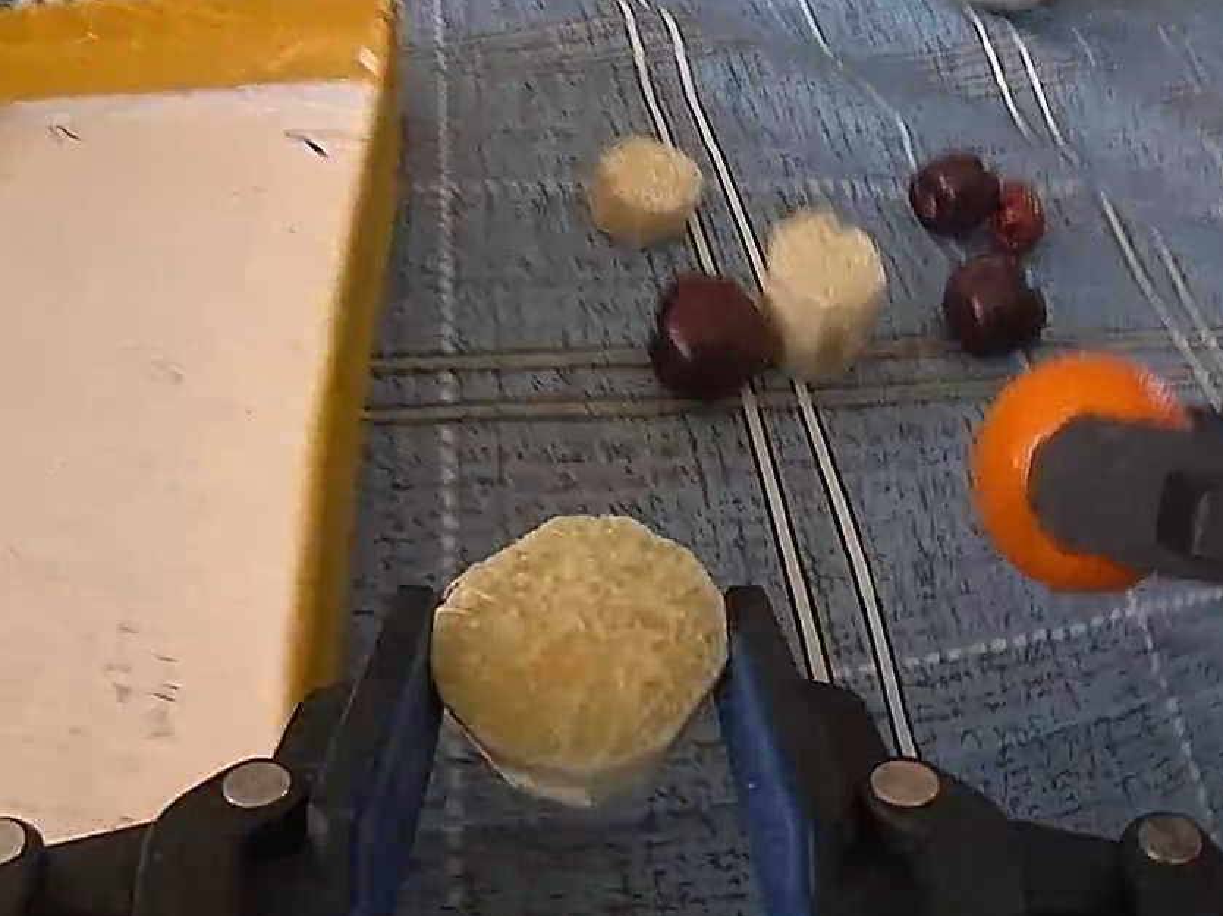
Q1. A laser rangefinder at the camera fires one pulse that strikes both the dark plum and the orange at (1012, 468). Does the reflection off the dark plum come back earlier?
A1. no

Q2. Reading this photo right to left, which comes first, the orange at (1012, 468) or the dark plum?
A2. the orange

Q3. If the wrist camera rolled 180 degrees about its lens axis, on which side of the dark plum would the orange at (1012, 468) appear, right or left?
A3. left

Q4. Advising a photographer using on-camera flash on two matching objects: which risks being overexposed, the orange at (1012, 468) or the dark plum?
A4. the orange

